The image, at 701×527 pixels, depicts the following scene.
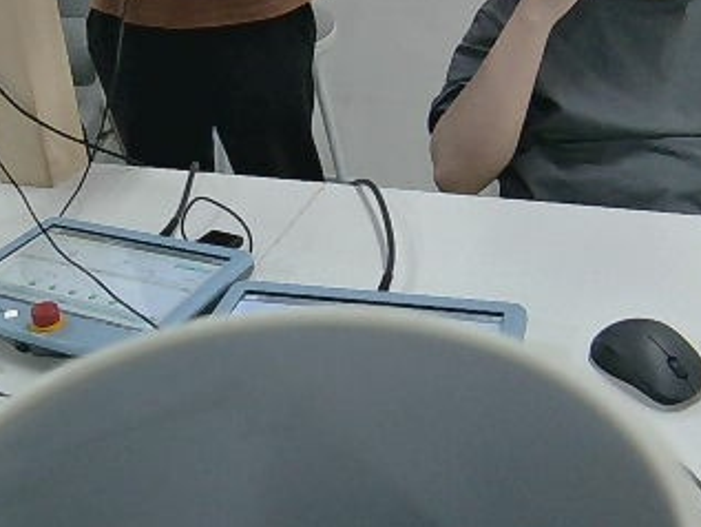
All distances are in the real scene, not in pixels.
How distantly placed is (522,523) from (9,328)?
90.6 centimetres

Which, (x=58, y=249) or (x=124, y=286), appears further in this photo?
(x=58, y=249)

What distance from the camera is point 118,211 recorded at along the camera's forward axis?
4.259 ft

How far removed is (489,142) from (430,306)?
46.4 cm

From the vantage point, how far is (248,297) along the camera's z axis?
1.032 meters

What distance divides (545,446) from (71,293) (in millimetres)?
952

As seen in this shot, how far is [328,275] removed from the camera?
1.121 metres

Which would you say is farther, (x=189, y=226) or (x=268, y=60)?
(x=268, y=60)

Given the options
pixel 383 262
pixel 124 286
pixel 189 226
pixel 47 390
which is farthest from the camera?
pixel 189 226

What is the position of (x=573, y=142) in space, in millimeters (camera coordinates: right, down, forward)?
(298, -162, 1425)

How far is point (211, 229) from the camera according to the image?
1228 mm

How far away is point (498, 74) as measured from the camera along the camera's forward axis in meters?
1.381

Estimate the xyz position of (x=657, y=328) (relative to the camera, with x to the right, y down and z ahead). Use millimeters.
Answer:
(268, 58, 936)

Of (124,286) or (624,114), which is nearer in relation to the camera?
(124,286)

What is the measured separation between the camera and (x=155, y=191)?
1.347 meters

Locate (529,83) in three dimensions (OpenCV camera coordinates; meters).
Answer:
(0.233, -0.237, 1.384)

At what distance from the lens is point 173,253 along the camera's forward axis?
1128 millimetres

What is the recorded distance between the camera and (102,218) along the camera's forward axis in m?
1.287

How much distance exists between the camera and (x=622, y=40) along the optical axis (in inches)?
56.55

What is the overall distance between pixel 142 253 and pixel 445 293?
0.338 m

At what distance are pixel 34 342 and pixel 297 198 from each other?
17.22 inches

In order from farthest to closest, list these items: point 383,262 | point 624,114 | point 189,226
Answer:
point 624,114 > point 189,226 > point 383,262

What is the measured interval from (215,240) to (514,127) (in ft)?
1.503
